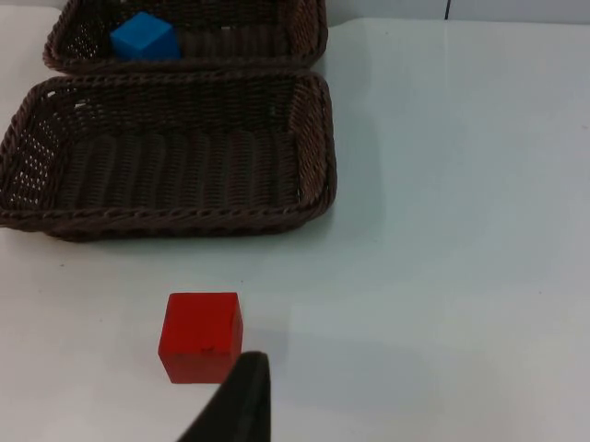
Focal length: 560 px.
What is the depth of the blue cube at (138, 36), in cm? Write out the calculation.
Real size: about 6.6 cm
Edges: (111, 36), (175, 36)
Size in pixels = 175 - 111 = 64 px
Depth = focal length * real size / size in pixels = 560 * 6.6 / 64 = 57.8 cm
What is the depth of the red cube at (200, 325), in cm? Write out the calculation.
Real size: about 6.4 cm
Edges: (200, 293), (200, 382)
Size in pixels = 382 - 293 = 89 px
Depth = focal length * real size / size in pixels = 560 * 6.4 / 89 = 40.3 cm
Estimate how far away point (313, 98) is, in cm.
52.4
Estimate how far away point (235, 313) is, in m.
0.40
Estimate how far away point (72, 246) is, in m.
0.50
